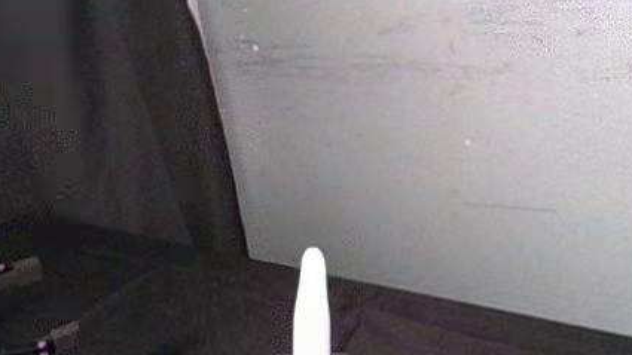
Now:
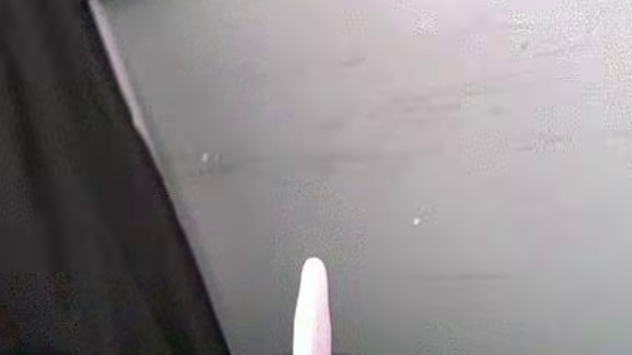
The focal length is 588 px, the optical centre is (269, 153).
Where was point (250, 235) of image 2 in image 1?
[289, 135]
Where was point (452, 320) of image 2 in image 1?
[483, 248]
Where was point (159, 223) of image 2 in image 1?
[198, 109]
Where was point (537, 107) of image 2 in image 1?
[627, 34]
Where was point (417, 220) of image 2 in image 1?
[468, 142]
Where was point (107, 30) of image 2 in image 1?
out of view
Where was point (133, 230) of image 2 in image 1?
[170, 112]
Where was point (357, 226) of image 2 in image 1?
[403, 139]
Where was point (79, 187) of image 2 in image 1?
[123, 59]
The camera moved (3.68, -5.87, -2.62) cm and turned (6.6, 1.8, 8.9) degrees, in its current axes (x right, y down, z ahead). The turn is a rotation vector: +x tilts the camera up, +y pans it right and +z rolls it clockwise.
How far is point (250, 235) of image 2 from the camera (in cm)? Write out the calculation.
Same point in image 1: (289, 135)
Lens distortion: small
Corrected for the turn = (289, 135) rotated by (-6.6, -1.8, -8.9) degrees = (273, 201)
Parallax in y = 201 − 235 = -34 px
Pixels from centre = 201 − 153 = 48 px
Depth = (focal length × move down − pixels from centre × move ahead) / parallax = (588 × (-5.87) − 48 × (-2.62)) / (-34) = (-3451.56 − (-125.76)) / (-34) = -3325.8 / (-34) = 97.8 cm
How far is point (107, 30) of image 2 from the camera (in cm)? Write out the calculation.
Same point in image 1: out of view, so can't triangulate
Depth by eye ≈ 94.6 cm
